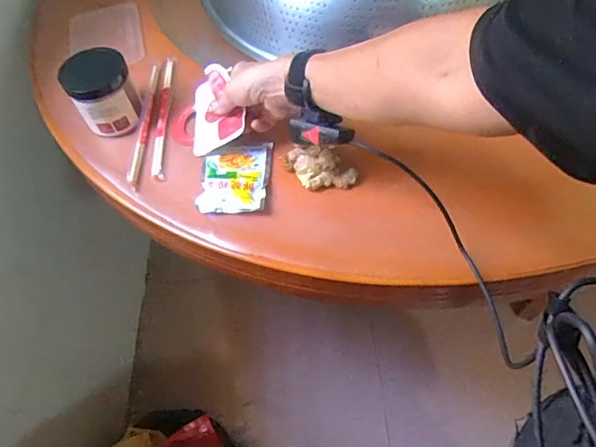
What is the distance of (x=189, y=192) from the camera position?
60.9 centimetres

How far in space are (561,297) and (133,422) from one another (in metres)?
0.978

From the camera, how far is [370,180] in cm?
59.9

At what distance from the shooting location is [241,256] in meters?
0.558

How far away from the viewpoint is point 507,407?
1.146 metres

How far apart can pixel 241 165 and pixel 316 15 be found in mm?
222

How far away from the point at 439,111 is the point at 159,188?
1.239 feet

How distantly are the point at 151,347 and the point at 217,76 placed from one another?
2.635 feet

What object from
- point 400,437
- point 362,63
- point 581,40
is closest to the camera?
point 581,40

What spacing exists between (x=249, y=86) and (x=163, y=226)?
20.2cm

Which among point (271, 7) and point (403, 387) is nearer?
point (271, 7)

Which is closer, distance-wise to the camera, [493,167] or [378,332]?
[493,167]

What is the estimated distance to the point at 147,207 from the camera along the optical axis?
59.7 centimetres

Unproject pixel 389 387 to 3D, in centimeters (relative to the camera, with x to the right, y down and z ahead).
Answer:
(23.9, 42.9, 123.9)

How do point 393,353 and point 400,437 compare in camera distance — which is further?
point 393,353

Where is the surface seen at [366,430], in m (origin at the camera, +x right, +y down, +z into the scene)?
(0.171, 0.518, 1.185)

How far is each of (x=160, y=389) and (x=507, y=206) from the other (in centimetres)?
94.8

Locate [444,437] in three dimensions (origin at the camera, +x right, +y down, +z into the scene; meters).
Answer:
(0.356, 0.518, 1.146)

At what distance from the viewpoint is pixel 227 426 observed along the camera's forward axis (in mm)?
1170

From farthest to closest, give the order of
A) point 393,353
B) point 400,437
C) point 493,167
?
point 393,353, point 400,437, point 493,167

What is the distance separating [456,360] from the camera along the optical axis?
123.7cm

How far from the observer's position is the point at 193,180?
620 mm

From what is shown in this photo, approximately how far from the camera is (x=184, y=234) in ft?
1.897
